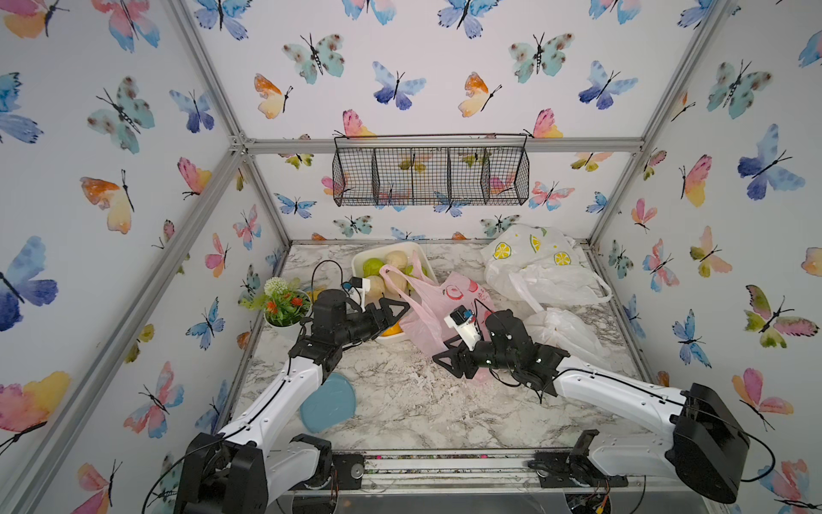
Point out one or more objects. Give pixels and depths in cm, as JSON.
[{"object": "black wire mesh basket", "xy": [495, 169], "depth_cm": 99.5}]
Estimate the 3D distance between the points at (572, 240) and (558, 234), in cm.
7.5
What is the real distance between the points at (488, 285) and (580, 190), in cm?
45.7
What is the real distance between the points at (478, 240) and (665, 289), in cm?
61.2
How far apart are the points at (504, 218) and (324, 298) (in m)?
0.789
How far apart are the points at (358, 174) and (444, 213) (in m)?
0.339
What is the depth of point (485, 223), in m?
1.218
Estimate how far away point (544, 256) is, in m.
1.129
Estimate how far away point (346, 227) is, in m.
1.230
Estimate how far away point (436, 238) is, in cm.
127.7
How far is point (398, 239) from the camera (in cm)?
127.1
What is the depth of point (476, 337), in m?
0.706
